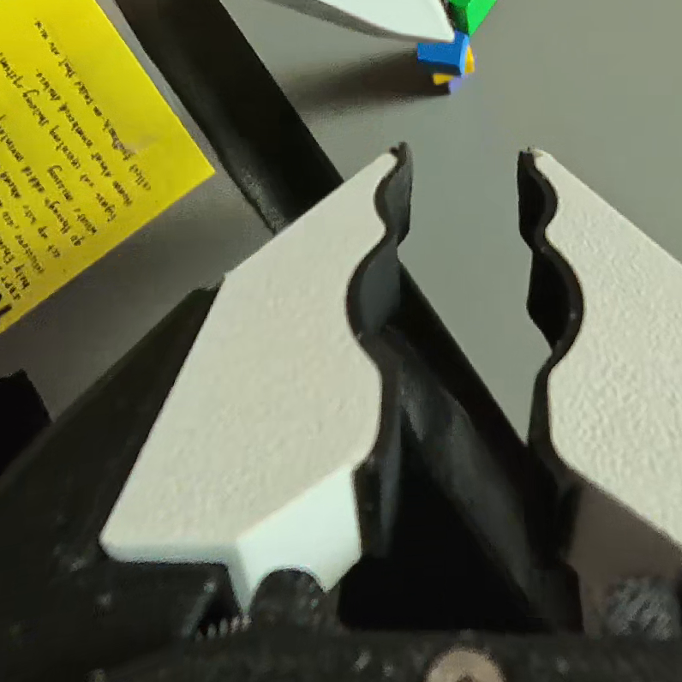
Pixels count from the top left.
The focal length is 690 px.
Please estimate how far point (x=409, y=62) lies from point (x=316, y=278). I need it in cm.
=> 10.0
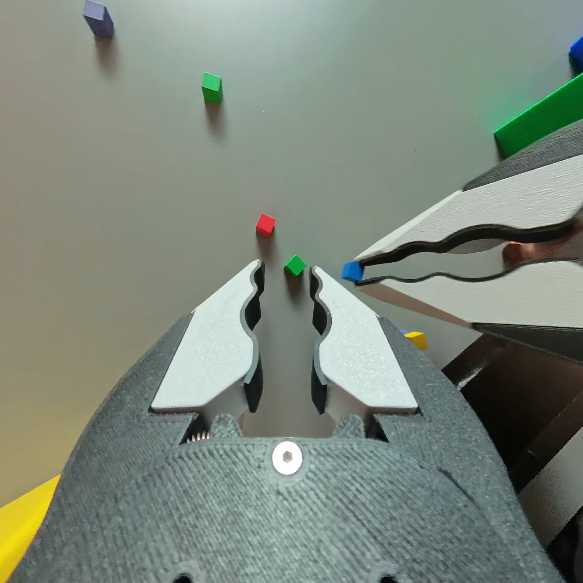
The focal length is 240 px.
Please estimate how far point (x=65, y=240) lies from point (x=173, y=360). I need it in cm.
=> 12.7
